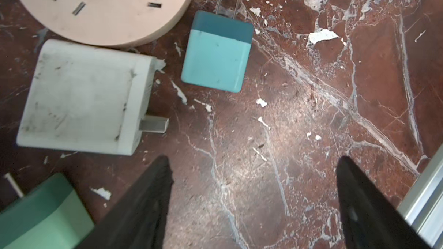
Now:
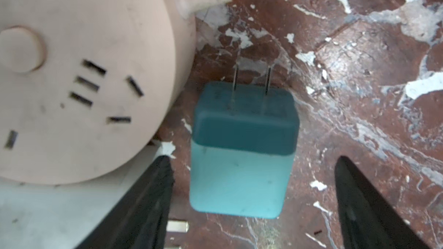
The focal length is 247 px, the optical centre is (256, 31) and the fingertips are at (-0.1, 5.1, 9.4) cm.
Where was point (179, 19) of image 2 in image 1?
out of view
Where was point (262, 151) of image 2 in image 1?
[232, 38]
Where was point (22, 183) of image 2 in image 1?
[72, 42]
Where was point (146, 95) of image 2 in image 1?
out of view
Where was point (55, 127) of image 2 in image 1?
[112, 3]
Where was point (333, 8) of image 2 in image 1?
out of view
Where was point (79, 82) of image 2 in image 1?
out of view
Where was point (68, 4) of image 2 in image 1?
out of view
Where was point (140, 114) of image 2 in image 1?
[167, 3]
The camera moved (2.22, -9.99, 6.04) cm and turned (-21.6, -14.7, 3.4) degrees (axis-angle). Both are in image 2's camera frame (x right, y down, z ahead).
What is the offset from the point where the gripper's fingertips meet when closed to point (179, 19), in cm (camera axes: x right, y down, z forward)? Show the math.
Same point in image 1: out of view, so can't triangulate
Depth ≈ 8.6 cm
Right of the camera = (x − centre x) × depth / focal length = (179 − 256) × 8.6 / 247 = -2.7 cm
Down from the camera = (y − centre y) × depth / focal length = (19 − 31) × 8.6 / 247 = -0.4 cm
Offset = (right, down, depth) − fingertips = (-2.7, -0.4, 8.6) − (-0.1, 5.1, 9.4) = (-2.6, -5.5, -0.8) cm
Is that point where the fingertips would close? no
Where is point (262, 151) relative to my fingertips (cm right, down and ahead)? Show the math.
Same point in image 1: (232, 38)
Lens distortion: small
Corrected for the turn = (232, 38) rotated by (21.6, 14.7, -3.4) degrees = (295, -60)
Shift in y = -60 − 151 = -211 px
Pixels from centre = -60 − 31 = -91 px
Depth = (focal length × move down − pixels from centre × move ahead) / shift = (247 × (-9.99) − (-91) × 6.04) / (-211) = (-2467.53 − (-549.64)) / (-211) = -1917.89 / (-211) = 9.1 cm
Right of the camera ≈ 0.2 cm
Down from the camera ≈ 4.2 cm
Offset = (right, down, depth) − fingertips = (0.2, 4.2, 9.1) − (-0.1, 5.1, 9.4) = (0.3, -0.9, -0.3) cm
Is that point where the fingertips would close? yes
